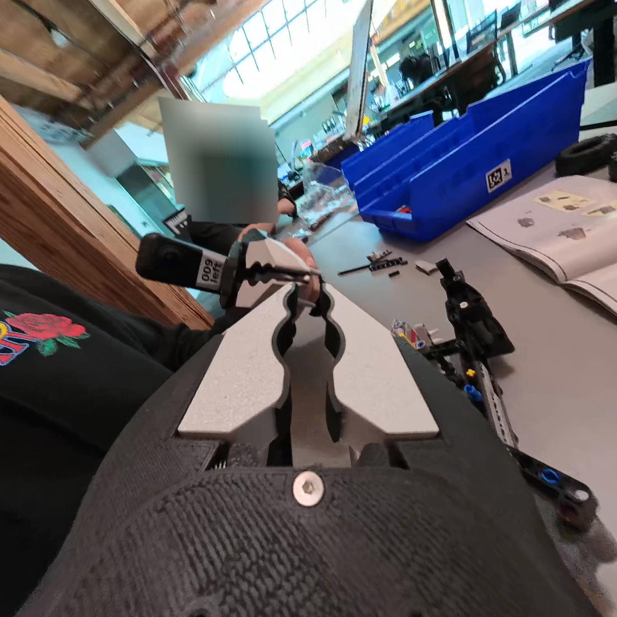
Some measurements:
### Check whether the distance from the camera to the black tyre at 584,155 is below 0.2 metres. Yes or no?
No.

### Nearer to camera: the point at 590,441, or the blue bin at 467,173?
The point at 590,441.

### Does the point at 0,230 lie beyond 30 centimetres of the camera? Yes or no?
Yes.

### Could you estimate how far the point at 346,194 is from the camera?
92.0 centimetres.

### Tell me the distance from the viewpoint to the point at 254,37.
464.7 centimetres.

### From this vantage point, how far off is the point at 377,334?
9.5 centimetres.

